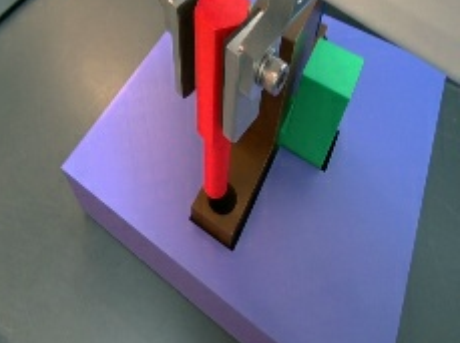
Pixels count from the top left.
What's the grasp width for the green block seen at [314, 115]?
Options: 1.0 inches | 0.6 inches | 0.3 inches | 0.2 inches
1.0 inches

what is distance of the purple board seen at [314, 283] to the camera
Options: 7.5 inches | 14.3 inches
7.5 inches

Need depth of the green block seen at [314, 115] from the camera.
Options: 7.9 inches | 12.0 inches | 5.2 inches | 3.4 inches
7.9 inches

